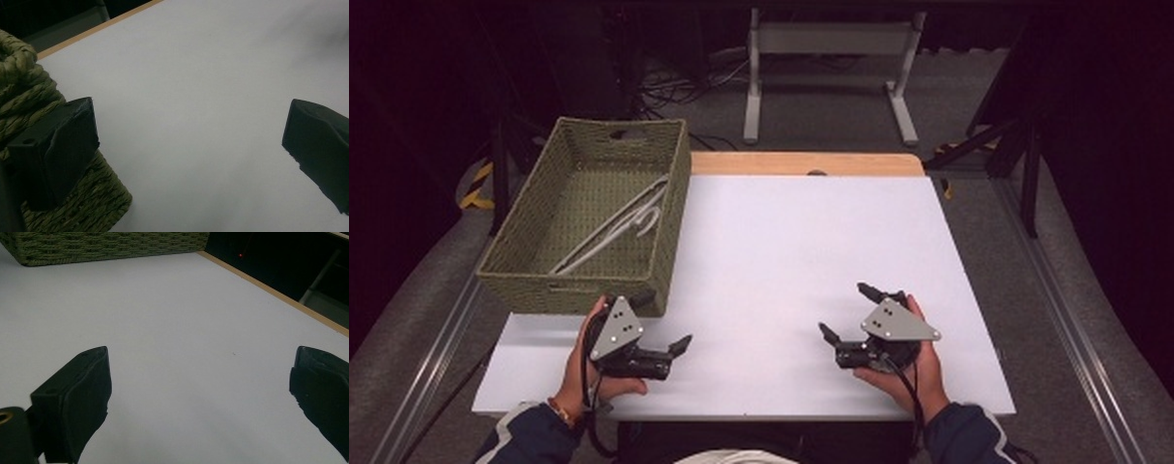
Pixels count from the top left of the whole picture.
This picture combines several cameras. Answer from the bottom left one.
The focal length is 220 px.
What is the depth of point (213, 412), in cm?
18.4
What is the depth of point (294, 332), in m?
0.331
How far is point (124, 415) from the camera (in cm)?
16.2
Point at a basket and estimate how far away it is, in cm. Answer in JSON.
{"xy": [104, 239], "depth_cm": 32.7}
